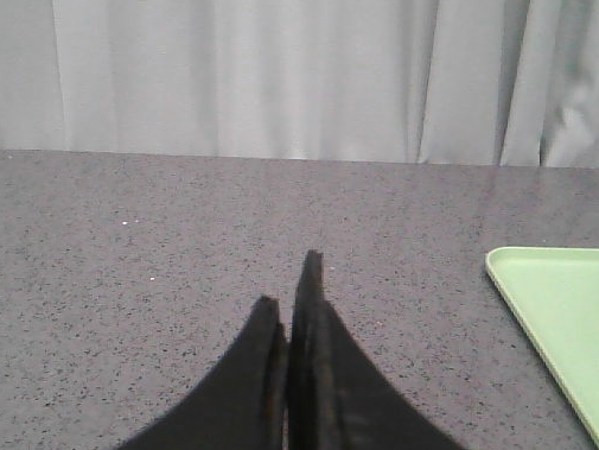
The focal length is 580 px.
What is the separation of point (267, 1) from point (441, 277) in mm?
368

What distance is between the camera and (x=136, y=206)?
0.61 m

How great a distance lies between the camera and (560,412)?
1.254ft

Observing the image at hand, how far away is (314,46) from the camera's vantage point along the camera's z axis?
68.5 centimetres

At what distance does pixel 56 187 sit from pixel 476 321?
453 millimetres

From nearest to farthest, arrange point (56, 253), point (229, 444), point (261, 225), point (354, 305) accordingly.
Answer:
point (229, 444) < point (354, 305) < point (56, 253) < point (261, 225)

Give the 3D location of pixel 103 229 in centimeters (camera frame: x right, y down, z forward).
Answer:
(-18.7, 0.4, 55.7)

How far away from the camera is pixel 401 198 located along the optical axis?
66.4 centimetres

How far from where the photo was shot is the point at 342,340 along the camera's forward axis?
0.326 feet

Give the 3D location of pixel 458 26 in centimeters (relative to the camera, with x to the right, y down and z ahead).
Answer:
(18.4, -23.0, 67.2)

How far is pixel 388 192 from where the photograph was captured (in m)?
0.68

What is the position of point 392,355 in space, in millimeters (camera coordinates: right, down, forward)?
(66, 93, 420)

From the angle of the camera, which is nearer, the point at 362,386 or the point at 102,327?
the point at 362,386

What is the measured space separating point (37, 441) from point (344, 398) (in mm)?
317

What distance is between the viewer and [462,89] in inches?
28.06

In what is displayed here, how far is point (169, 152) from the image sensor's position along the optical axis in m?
0.73

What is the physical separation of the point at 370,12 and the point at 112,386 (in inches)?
19.58

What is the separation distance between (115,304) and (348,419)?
41.0 cm

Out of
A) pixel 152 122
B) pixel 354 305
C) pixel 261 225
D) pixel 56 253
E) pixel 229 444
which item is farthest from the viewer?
pixel 152 122

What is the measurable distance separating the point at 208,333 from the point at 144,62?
383 mm

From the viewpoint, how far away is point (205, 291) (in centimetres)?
47.7

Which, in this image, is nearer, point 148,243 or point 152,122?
point 148,243

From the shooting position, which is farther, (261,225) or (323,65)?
(323,65)
